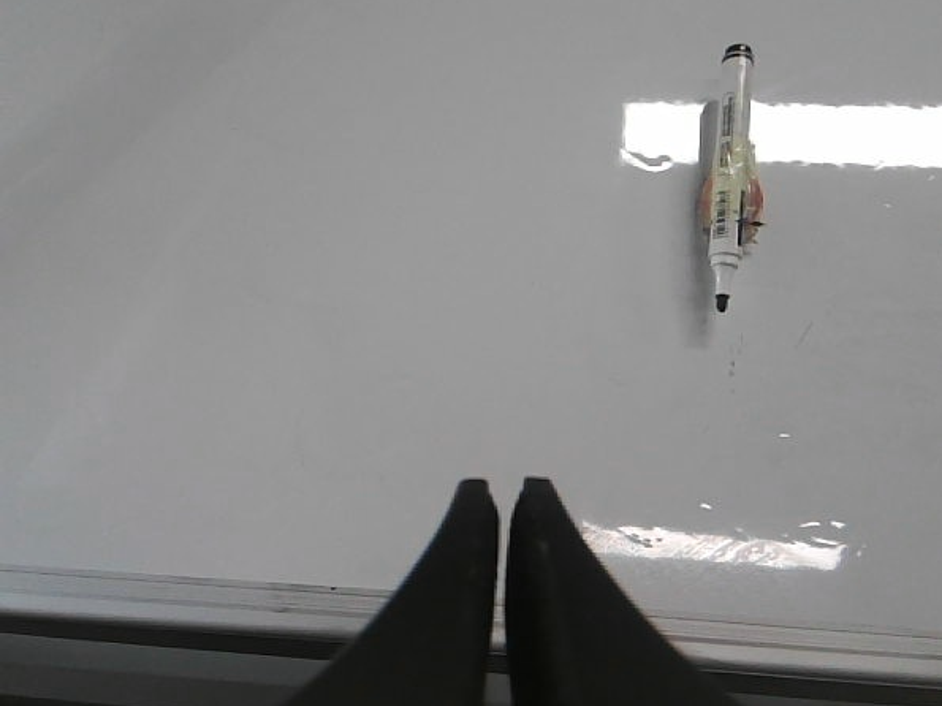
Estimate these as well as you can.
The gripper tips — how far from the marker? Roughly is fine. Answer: 28 cm
